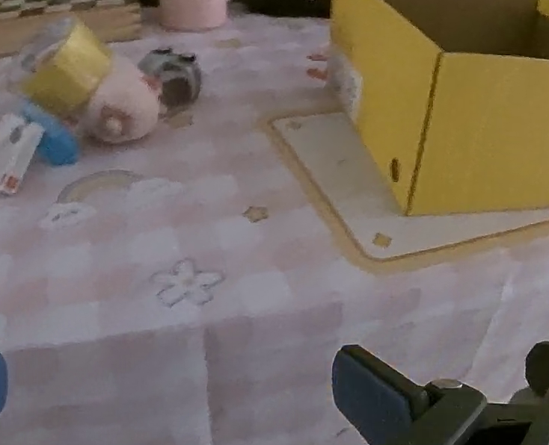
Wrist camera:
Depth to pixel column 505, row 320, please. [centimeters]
37.9 centimeters
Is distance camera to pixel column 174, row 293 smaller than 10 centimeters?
No
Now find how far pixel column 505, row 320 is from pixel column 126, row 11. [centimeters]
51.7 centimeters
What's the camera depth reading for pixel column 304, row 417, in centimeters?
37.7 centimeters
